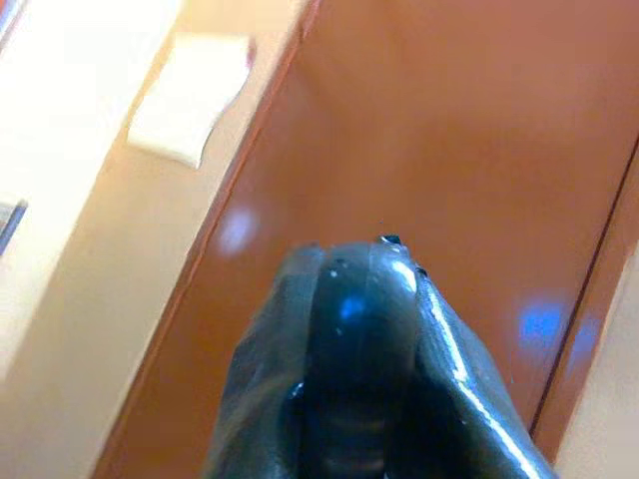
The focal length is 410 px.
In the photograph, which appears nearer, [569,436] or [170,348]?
[569,436]

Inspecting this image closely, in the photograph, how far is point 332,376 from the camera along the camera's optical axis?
0.058 metres

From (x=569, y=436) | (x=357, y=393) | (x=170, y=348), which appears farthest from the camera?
(x=170, y=348)

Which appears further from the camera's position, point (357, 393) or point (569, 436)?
point (569, 436)

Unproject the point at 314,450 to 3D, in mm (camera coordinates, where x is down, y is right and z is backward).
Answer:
(32, -1, -60)

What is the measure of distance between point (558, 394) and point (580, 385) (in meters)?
0.034

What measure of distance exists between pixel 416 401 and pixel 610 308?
720 mm

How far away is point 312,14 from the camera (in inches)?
42.17

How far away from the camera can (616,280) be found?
63.5 centimetres

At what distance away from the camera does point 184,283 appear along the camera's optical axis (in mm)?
986

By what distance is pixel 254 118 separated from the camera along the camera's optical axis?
3.456 feet

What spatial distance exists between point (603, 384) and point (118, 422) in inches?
38.98

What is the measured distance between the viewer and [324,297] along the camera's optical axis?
6.1 centimetres

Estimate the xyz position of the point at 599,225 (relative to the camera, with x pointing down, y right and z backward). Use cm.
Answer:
(-1.3, 46.5, -67.6)

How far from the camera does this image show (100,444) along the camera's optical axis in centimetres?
97.0

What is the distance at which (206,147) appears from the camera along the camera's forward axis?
3.870ft

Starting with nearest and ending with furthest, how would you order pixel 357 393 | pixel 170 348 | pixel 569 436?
pixel 357 393 < pixel 569 436 < pixel 170 348

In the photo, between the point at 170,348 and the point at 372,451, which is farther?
the point at 170,348

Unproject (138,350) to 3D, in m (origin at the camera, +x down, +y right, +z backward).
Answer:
(0.294, -0.456, -1.008)

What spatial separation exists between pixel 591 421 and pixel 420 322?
0.692m

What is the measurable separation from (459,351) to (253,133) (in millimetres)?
1034

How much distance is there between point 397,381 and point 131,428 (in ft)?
3.537

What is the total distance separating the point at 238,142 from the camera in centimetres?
112.4
